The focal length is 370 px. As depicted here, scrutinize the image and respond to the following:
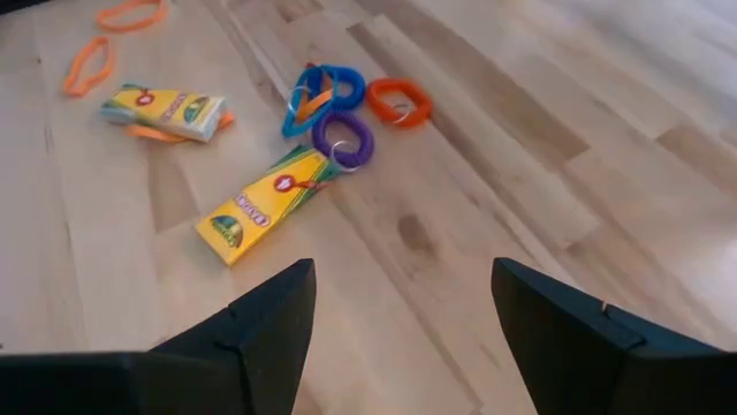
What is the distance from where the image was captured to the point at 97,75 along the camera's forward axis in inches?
13.06

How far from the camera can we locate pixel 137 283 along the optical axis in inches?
9.13

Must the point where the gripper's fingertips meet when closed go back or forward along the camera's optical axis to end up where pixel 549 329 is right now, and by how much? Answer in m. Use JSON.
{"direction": "back", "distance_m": 0.032}

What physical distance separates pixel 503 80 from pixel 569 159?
0.303 feet

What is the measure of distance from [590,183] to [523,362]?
21.3cm

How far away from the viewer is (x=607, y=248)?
23.4cm

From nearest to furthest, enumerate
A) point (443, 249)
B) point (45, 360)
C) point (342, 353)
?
point (45, 360) < point (342, 353) < point (443, 249)

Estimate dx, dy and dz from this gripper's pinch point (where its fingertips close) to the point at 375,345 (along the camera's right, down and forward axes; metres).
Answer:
(-0.011, 0.059, 0.100)

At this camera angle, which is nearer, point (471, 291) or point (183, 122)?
point (471, 291)

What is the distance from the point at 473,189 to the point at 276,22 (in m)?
0.26

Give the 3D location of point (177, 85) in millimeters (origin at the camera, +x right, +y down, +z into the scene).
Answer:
(-176, -106, 325)

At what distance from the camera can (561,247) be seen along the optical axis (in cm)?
23.6

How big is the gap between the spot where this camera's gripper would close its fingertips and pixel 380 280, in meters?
0.12

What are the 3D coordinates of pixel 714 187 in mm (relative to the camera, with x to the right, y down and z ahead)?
(234, -13, 255)

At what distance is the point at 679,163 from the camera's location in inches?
10.50

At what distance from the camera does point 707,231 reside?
0.782ft

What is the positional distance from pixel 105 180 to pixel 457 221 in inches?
10.20

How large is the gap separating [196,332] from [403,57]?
0.32 m

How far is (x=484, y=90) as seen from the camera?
0.31m

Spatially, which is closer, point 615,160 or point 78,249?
point 78,249

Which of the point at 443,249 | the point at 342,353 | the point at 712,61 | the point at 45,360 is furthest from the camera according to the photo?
the point at 712,61

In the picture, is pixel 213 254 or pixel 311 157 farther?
pixel 311 157

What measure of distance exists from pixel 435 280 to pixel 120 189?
9.25 inches

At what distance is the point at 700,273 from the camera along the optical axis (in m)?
0.22

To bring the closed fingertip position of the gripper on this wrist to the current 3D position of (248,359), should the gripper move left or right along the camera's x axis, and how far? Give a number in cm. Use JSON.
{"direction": "left", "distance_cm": 3.1}

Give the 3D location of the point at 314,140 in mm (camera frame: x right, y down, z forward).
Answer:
(-47, -50, 280)

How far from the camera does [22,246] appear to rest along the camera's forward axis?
24.8 centimetres
